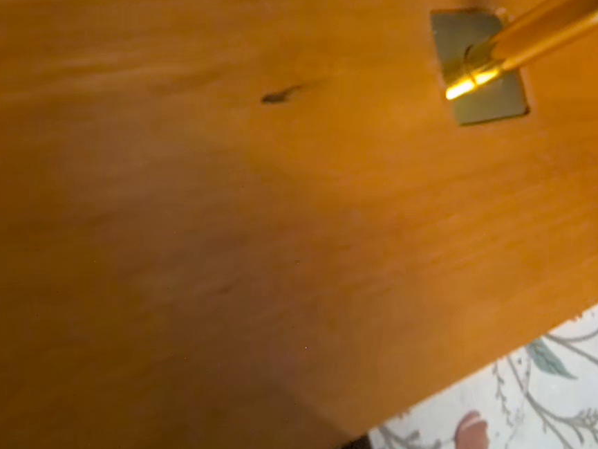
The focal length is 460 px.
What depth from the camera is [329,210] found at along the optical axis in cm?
8.7

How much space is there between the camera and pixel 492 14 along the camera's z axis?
10.7 centimetres

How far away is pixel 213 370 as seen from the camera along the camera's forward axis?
0.258 feet

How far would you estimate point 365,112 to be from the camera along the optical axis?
0.09 meters

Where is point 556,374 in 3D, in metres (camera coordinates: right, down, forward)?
(0.075, 0.040, 0.133)

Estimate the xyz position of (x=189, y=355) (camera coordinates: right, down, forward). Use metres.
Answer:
(-0.017, 0.019, 0.078)

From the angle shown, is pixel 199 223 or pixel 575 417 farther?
pixel 575 417

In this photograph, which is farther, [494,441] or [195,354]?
[494,441]

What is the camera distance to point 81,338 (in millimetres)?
73

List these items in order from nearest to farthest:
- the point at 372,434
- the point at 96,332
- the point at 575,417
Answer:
the point at 96,332, the point at 372,434, the point at 575,417

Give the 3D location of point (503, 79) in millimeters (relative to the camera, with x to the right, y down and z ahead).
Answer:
(50, -33, 106)

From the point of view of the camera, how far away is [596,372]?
0.14 metres

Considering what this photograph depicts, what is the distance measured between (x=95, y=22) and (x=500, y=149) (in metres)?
0.09

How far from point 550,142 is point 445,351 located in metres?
0.06

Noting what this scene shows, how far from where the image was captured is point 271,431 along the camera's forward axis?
81 millimetres

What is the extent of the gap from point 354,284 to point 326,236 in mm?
10

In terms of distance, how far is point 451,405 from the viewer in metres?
0.12

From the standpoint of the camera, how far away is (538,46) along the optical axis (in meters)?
0.09

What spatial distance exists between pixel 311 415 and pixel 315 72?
5.8 centimetres

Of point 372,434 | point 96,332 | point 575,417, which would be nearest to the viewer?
point 96,332

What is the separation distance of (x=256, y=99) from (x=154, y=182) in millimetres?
22

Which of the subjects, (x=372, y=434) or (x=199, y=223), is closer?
(x=199, y=223)

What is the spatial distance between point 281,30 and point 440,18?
3.9 cm
